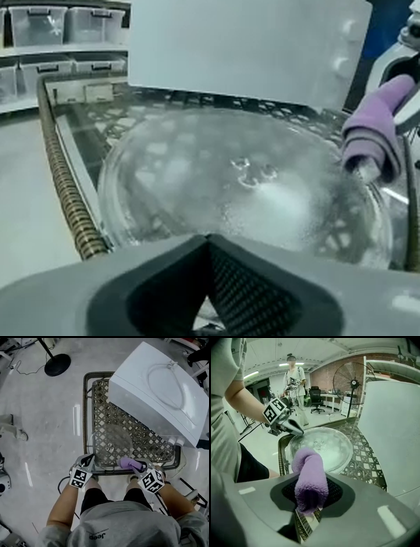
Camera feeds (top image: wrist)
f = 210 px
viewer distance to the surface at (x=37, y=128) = 1.370 m
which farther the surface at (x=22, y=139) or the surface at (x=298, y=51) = The surface at (x=22, y=139)
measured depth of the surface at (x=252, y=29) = 0.302 m
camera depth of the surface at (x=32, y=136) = 1.293 m
